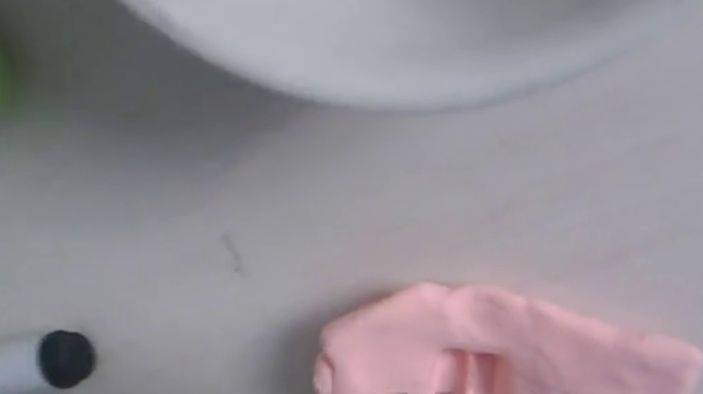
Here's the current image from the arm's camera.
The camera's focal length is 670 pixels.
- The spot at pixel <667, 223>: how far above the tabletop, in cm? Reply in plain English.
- It's 0.0 cm up.
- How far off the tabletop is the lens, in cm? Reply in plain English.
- It's 15.2 cm up.
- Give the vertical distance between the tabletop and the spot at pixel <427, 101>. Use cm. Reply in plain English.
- It's 5.5 cm up.
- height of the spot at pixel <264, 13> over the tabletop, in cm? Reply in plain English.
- It's 4.4 cm up.
